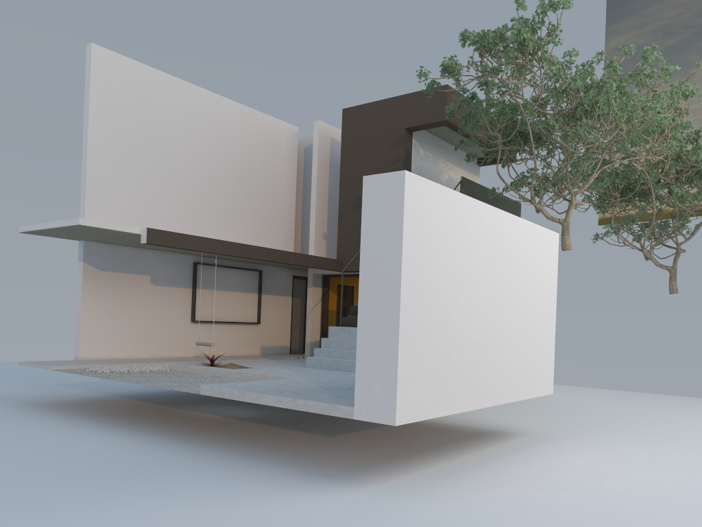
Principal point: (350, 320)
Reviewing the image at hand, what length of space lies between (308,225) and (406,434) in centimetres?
866

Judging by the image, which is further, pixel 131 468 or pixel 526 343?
pixel 526 343

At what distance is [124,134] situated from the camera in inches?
458

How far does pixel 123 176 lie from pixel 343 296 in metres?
6.33

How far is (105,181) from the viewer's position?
1135cm

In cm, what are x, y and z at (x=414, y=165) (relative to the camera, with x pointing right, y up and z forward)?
(139, 340, 1327)

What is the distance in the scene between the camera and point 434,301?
6069 mm

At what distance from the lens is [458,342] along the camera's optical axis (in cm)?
651

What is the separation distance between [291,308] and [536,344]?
830 centimetres

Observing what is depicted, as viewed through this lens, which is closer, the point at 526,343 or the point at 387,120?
the point at 526,343

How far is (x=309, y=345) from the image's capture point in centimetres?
1485

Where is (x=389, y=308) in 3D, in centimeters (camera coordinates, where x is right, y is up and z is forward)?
(36, 11, 565)

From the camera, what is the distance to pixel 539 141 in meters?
11.4

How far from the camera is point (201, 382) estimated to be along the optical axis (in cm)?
858

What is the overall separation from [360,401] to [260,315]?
29.9ft

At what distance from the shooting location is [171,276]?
1257 centimetres

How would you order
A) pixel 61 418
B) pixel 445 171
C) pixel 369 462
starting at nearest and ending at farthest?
pixel 369 462, pixel 61 418, pixel 445 171

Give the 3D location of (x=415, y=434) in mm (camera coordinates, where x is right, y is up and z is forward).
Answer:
(932, -1637, 8705)

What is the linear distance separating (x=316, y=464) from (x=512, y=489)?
210 cm

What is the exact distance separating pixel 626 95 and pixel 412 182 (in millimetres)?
5931

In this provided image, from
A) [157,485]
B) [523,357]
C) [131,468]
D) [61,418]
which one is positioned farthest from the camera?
[61,418]

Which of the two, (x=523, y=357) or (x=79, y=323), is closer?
(x=523, y=357)

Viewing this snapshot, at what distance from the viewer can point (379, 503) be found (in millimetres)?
5320
